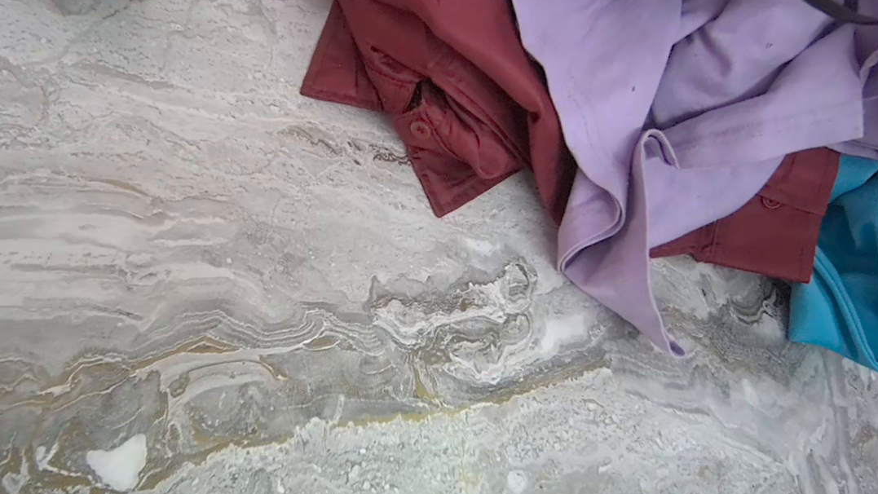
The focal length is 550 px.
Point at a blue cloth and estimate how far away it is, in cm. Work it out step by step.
Location: (867, 292)
Endpoints: (859, 158), (873, 370)
Apparent size = sqrt((873 - 859)^2 + (370 - 158)^2) = 212 px
Physical size: about 12.9 cm
Distance from the camera = focal length * physical size / apparent size = 550 * 12.9 / 212 = 33.5 cm
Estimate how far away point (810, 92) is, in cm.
29.9
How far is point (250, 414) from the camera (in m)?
0.239
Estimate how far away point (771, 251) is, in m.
0.356
